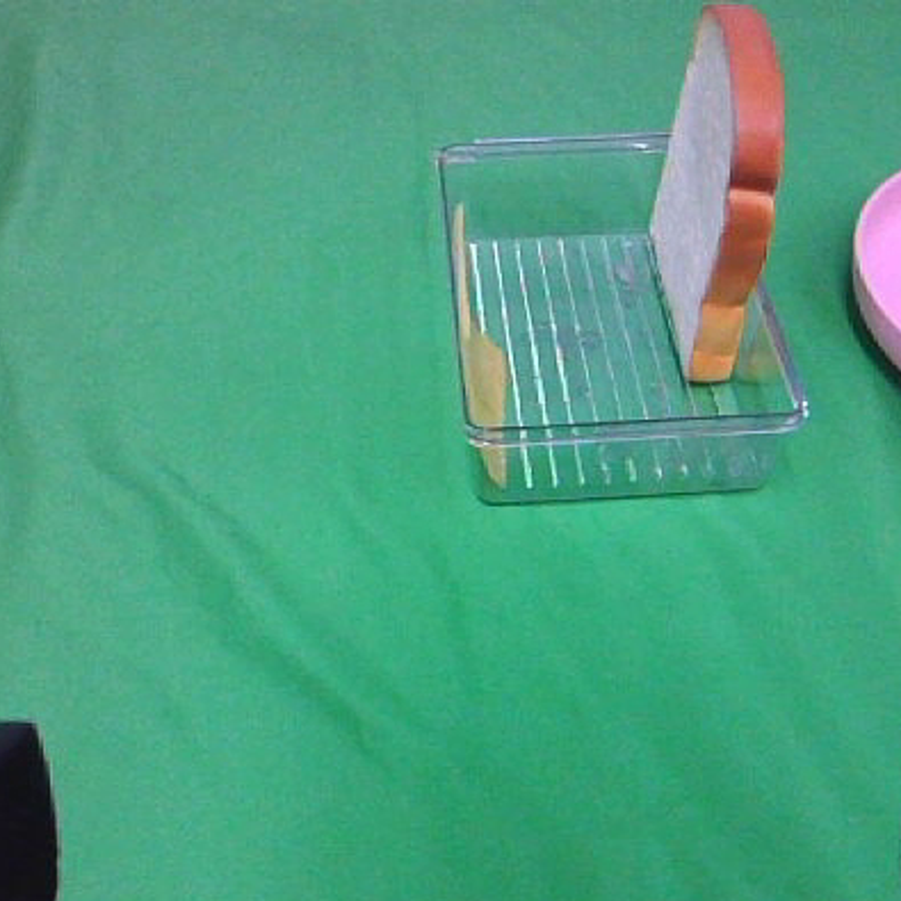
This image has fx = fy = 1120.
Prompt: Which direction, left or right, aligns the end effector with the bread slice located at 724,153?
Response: Right.

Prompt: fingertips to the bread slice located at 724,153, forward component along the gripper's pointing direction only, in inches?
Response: ~13.7 in.

